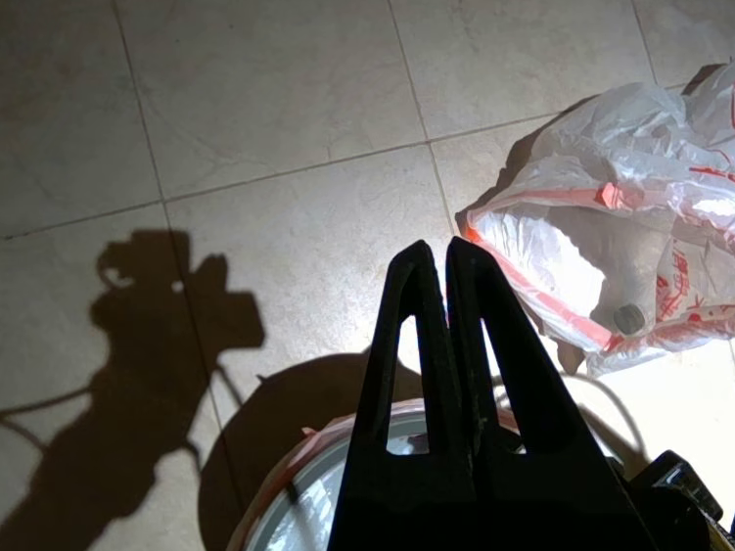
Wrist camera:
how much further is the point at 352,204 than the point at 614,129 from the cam Roughly 9 centimeters
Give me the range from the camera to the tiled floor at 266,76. Roughly 72 centimeters
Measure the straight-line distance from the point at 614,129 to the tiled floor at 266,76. Roughly 38 centimeters
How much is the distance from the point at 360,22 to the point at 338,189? Roughly 19 centimeters
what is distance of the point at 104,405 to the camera Roughly 68 centimeters
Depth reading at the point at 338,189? Roughly 71 centimeters
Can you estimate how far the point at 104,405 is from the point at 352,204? Roughly 34 centimeters
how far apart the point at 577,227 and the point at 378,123 Roughly 25 centimeters
